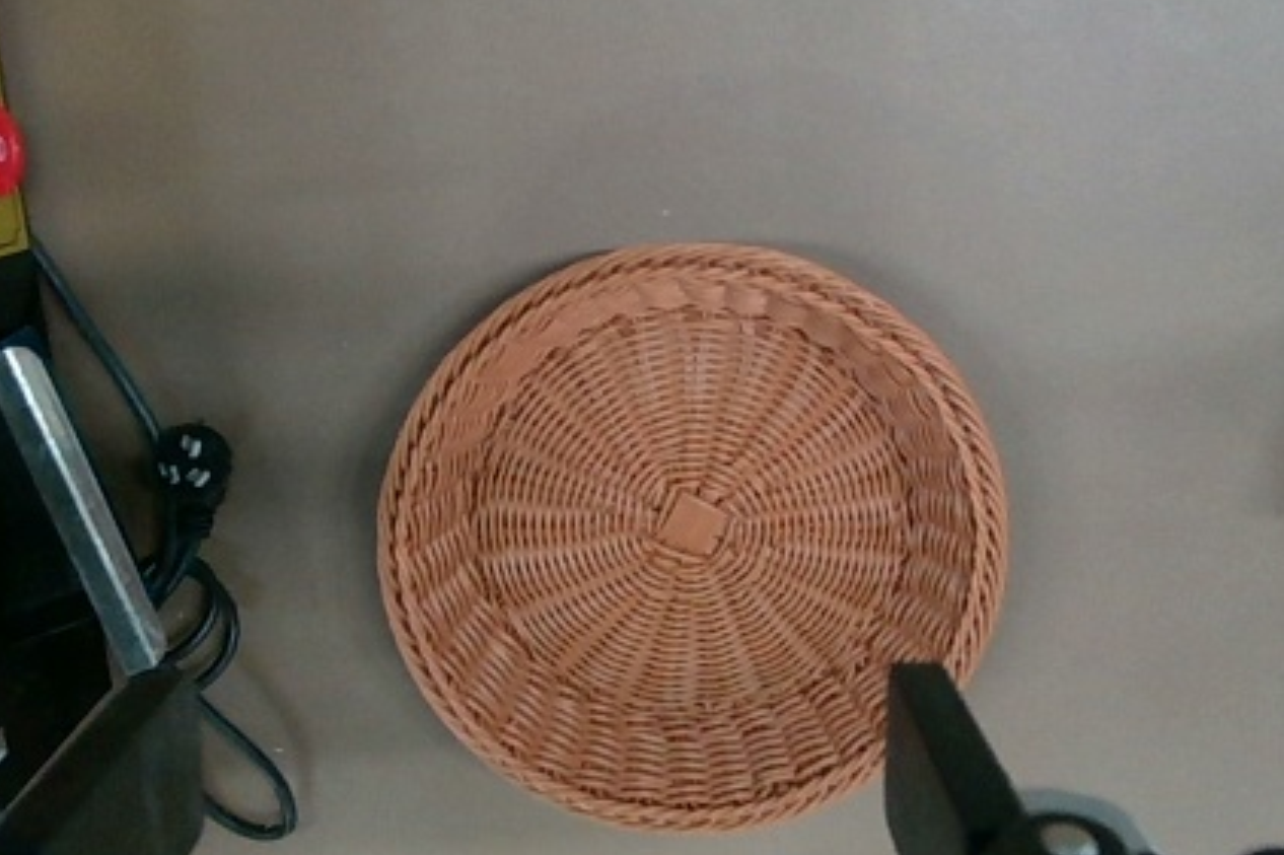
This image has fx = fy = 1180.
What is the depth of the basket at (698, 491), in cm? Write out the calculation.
Real size ≈ 29.1 cm
Edge pixels: (480, 757), (897, 313)
Apparent size = √((897 - 480)² + (757 - 313)²) = 609 px
Depth = focal length · real size / apparent size = 1180 · 29.1 / 609 = 56.4 cm
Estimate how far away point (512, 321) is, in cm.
53.4
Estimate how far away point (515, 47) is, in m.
0.555
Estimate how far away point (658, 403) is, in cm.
57.6
